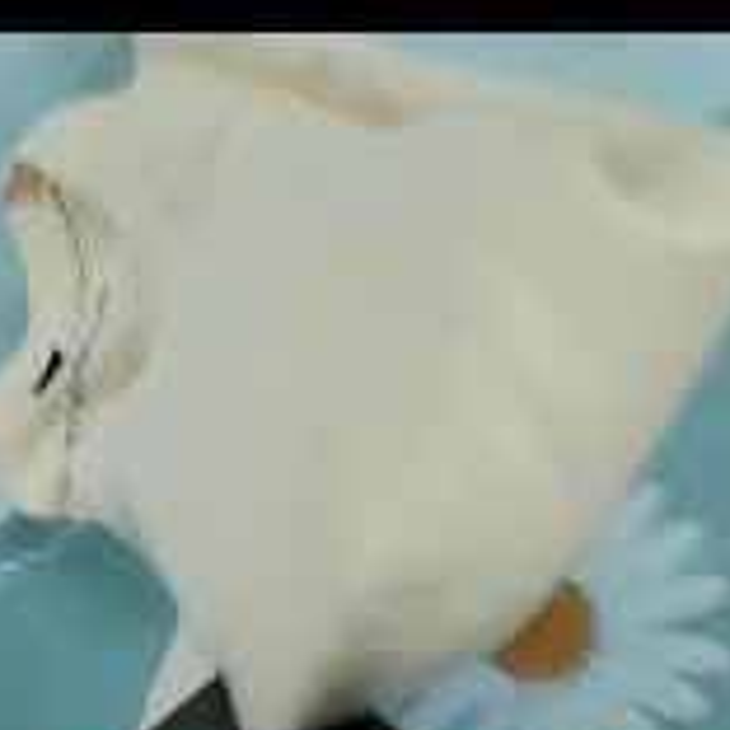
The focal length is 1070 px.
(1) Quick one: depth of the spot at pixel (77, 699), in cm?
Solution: 41.6 cm
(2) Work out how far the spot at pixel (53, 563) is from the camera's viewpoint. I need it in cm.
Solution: 42.1 cm
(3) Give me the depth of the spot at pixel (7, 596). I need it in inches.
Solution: 16.8 in
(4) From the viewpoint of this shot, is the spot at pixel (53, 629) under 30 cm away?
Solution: No
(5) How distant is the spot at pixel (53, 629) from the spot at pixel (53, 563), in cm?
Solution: 2.7 cm
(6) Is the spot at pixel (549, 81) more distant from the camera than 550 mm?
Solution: No
